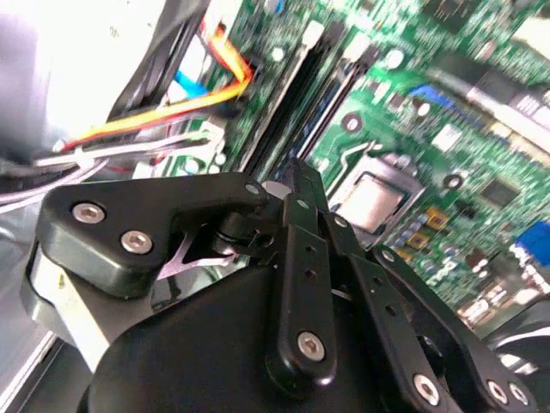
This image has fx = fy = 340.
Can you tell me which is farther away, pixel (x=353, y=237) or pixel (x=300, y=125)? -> My answer is pixel (x=300, y=125).
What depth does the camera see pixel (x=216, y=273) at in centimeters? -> The camera is 25.2 centimeters from pixel (x=216, y=273).
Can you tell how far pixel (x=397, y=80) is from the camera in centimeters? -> It's about 17.8 centimeters away.
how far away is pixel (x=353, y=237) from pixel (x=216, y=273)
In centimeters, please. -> Close to 15.0 centimeters.
